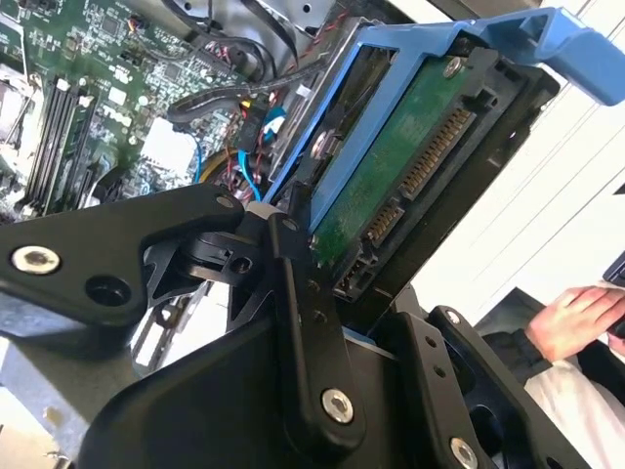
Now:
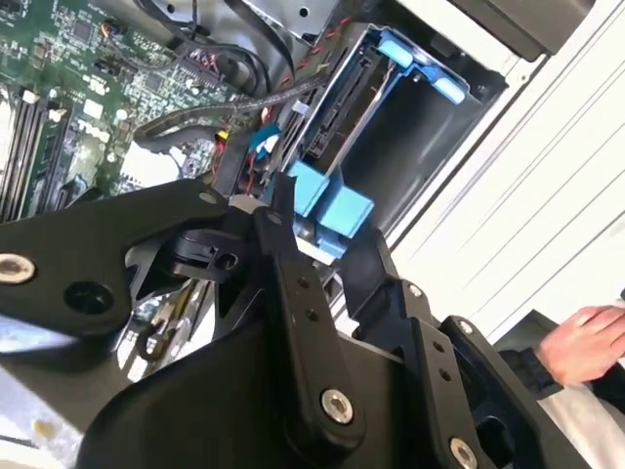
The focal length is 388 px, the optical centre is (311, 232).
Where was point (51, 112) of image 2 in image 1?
[81, 98]
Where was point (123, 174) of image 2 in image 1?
[143, 155]
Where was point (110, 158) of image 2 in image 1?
[131, 141]
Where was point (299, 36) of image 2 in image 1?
[302, 29]
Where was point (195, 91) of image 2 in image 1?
[209, 79]
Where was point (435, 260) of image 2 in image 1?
hidden
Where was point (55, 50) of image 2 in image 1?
[85, 43]
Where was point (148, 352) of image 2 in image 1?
[165, 318]
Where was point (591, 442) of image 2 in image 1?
[577, 417]
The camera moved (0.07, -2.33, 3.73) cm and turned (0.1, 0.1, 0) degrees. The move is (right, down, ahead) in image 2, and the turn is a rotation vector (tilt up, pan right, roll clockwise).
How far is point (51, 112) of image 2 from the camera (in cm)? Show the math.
Match in image 1: (81, 98)
Lens distortion: small
Corrected for the turn = (81, 98) rotated by (-0.1, -0.1, 0) degrees = (80, 99)
Parallax in x = 80 − 51 = 29 px
Pixels from centre = 80 − 311 = -231 px
Depth = (focal length × move right − pixels from centre × move ahead) / parallax = (388 × 0.07 − (-231) × 3.73) / 29 = (27.16 − (-861.63)) / 29 = 888.79 / 29 = 30.6 cm
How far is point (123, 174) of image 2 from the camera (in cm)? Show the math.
Match in image 1: (143, 155)
Lens distortion: small
Corrected for the turn = (143, 155) rotated by (-0.1, -0.1, 0) degrees = (142, 156)
Parallax in x = 142 − 123 = 19 px
Pixels from centre = 142 − 311 = -169 px
Depth = (focal length × move right − pixels from centre × move ahead) / parallax = (388 × 0.07 − (-169) × 3.73) / 19 = (27.16 − (-630.37)) / 19 = 657.53 / 19 = 34.6 cm
